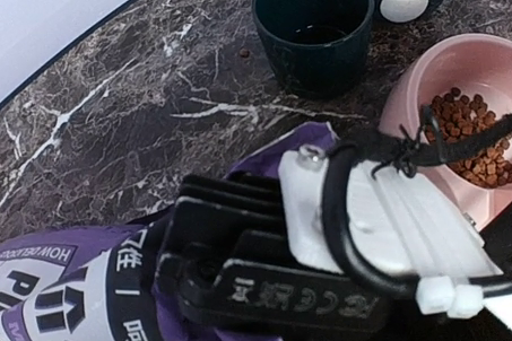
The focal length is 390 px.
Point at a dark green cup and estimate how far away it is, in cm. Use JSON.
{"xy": [311, 5], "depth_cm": 31.4}
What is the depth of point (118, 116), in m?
0.357
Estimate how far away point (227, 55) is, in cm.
36.1
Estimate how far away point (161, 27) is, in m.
0.392
